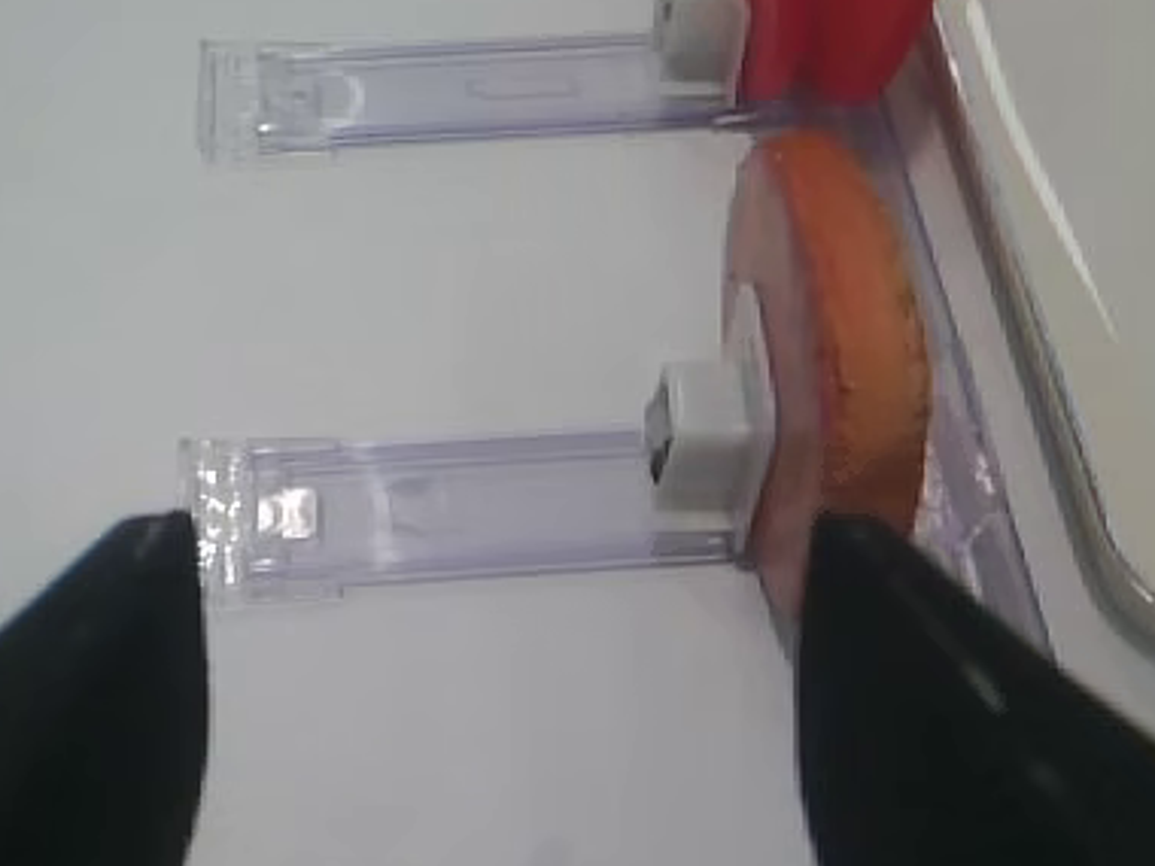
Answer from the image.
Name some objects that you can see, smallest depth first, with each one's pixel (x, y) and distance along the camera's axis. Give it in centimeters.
- orange toy cheese slice: [822, 253], 26.6 cm
- clear plastic rail: [293, 518], 33.8 cm
- clear plastic rail: [256, 98], 41.3 cm

